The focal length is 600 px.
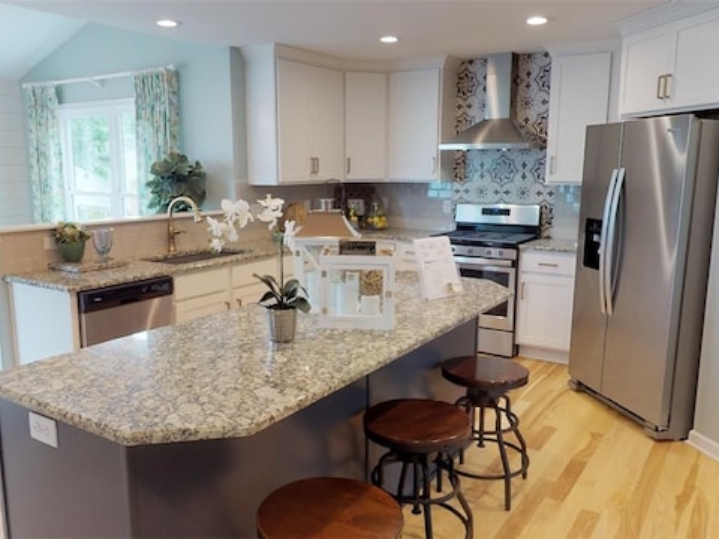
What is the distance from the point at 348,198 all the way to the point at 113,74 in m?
2.52

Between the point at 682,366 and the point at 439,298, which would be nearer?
the point at 439,298

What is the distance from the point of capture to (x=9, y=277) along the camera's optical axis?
3344 millimetres

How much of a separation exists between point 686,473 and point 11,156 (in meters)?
6.85

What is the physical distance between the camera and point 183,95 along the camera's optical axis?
195 inches

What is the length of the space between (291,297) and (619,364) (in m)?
2.43

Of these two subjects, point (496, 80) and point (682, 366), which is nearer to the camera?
point (682, 366)

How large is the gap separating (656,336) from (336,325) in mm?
2041

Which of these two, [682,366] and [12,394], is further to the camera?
[682,366]

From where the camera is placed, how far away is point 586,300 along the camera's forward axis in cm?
391

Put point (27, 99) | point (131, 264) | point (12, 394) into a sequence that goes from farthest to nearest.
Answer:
1. point (27, 99)
2. point (131, 264)
3. point (12, 394)

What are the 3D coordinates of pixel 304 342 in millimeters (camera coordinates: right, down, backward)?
(-196, 260, -2140)

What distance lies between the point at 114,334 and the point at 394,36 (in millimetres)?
2738

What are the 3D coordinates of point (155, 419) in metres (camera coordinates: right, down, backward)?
(-0.50, 0.36, -1.44)

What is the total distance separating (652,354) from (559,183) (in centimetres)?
174

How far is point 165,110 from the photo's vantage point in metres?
4.93

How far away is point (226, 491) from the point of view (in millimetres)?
1773

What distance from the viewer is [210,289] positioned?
392cm

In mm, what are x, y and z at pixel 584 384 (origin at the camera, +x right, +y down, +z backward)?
(1491, 759, -4025)

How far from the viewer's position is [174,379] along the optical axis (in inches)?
68.5

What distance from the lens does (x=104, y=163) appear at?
6188 millimetres

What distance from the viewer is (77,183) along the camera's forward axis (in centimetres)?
645

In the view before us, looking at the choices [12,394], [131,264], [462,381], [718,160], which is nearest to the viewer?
[12,394]
